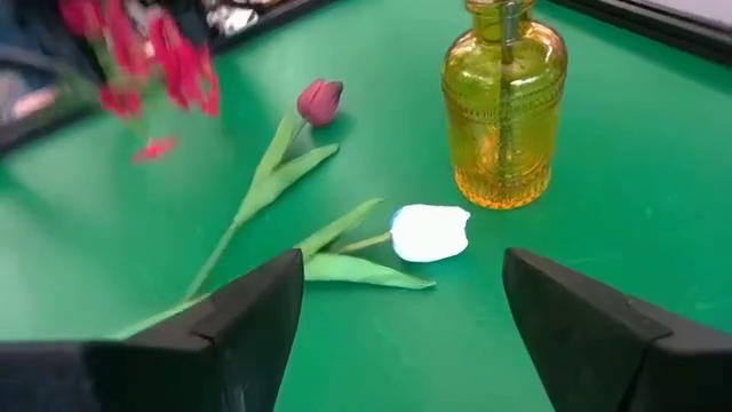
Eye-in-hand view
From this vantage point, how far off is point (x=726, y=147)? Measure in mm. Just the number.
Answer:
226
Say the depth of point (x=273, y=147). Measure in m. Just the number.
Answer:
0.324
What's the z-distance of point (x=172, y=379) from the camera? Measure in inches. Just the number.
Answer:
1.8
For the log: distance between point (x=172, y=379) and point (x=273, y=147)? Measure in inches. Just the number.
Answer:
11.5
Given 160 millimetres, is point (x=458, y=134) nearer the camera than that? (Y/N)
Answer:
N
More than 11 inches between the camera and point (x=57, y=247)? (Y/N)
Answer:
Y
